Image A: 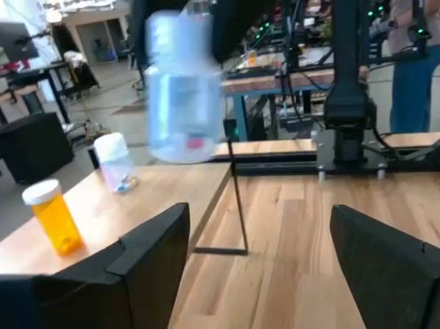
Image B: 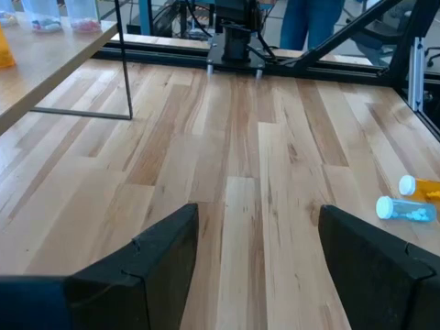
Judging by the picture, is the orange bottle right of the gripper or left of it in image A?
Left
